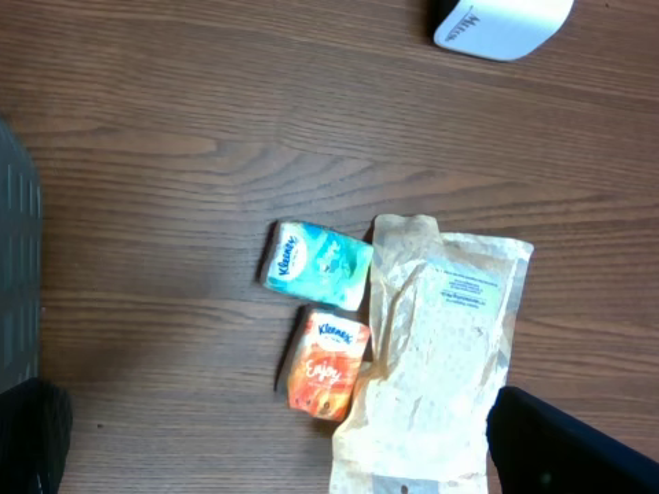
(1) Tell me which way, left or right, the TCP should go for the orange pack at (332, 340). Reply in plain English.
Solution: Right, no doubt.
(2) What is the projected distance from the fingertips to the teal pack at (320, 260) along the approach direction? Reply in plain English.
Solution: About 0.220m, forward only.
(3) is the gripper right of the teal pack at (320, 260)
Return a boolean.
Solution: false
(4) find the forward offset of the orange pack at (332, 340) from the fingertips along the gripper's axis
Reply in plain English.
Solution: 0.198m or so.
